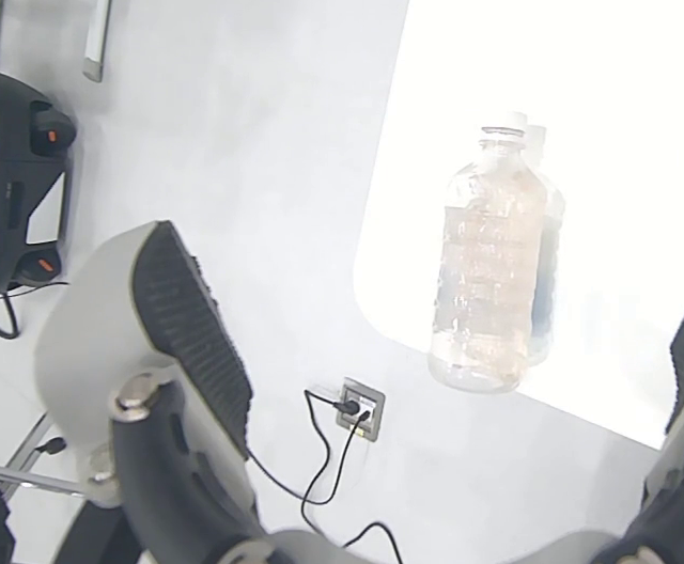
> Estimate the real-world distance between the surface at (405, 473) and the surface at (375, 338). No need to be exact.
31 centimetres.
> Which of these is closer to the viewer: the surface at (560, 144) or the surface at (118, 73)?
The surface at (560, 144).
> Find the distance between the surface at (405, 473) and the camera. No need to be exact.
116 centimetres.
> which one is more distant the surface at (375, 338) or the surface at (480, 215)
The surface at (375, 338).
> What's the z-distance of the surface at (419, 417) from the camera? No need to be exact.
113 centimetres.
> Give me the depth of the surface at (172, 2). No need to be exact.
145 centimetres.
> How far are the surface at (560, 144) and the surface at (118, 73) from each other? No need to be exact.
160 centimetres.
